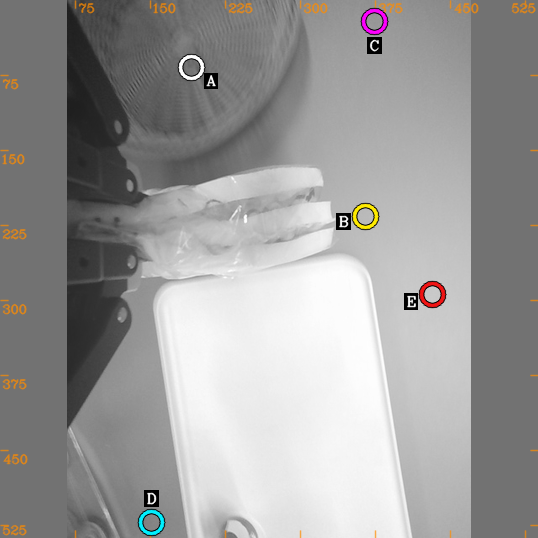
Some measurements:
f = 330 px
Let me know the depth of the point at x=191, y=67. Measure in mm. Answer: 389 millimeters
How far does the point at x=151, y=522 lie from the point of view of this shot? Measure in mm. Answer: 428 millimeters
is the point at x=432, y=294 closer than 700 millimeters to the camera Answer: yep
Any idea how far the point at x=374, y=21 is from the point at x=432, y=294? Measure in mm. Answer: 296 millimeters
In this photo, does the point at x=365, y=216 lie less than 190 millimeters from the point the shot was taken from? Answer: nope
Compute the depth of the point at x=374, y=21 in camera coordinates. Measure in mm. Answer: 346 millimeters
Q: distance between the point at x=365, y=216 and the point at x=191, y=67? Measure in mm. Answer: 272 millimeters
